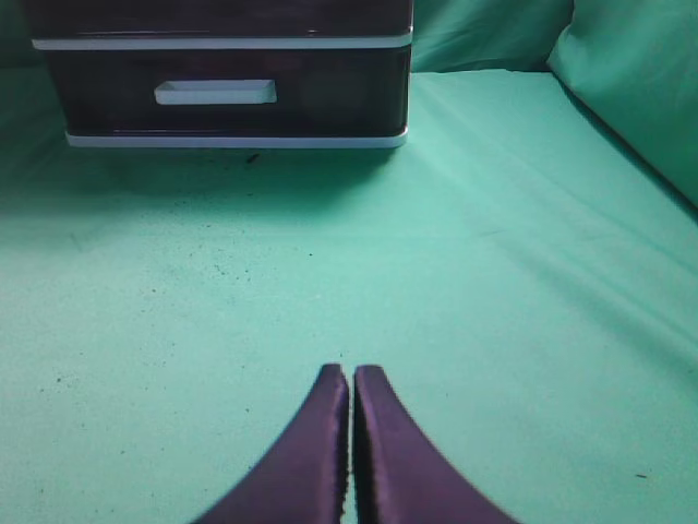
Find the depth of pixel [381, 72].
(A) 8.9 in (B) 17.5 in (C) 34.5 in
(B) 17.5 in
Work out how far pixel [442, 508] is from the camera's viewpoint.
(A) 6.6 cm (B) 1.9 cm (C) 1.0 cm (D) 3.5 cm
(A) 6.6 cm
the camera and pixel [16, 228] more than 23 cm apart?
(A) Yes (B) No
(A) Yes
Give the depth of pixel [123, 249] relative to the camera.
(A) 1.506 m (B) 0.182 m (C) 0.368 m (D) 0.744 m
(C) 0.368 m
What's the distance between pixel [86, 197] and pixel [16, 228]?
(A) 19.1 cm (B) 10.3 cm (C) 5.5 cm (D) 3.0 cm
(C) 5.5 cm
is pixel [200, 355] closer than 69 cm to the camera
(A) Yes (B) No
(A) Yes
